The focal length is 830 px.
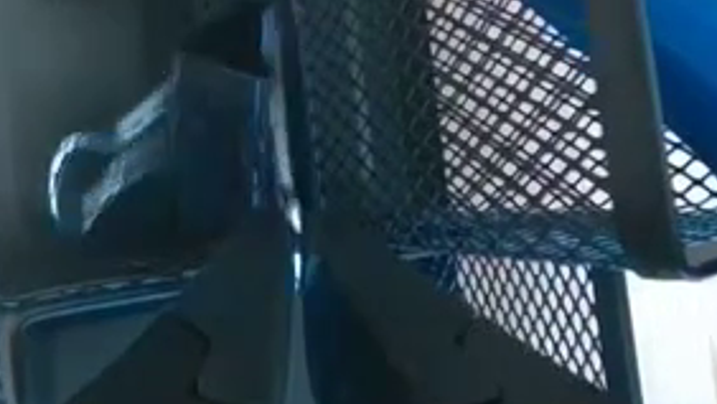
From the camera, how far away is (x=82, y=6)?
0.140 m

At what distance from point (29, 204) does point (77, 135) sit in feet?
0.048

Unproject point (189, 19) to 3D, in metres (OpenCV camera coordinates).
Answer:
(-0.031, -0.034, 0.147)

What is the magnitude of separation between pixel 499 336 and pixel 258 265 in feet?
0.082

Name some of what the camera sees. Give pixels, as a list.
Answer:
- clip [176, 148]

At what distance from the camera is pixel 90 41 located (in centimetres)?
14.1

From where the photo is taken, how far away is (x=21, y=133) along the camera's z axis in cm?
13.4

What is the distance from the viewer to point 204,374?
0.209 feet

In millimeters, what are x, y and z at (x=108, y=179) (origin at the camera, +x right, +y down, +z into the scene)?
(-44, -4, 139)

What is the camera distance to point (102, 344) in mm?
133

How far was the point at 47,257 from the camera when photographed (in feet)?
0.441

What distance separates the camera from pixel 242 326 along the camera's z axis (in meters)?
0.072

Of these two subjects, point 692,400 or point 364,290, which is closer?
point 364,290

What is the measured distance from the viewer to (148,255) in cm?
14.1

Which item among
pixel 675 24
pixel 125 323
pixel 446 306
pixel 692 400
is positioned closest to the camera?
pixel 446 306

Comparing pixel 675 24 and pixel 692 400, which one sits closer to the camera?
pixel 675 24
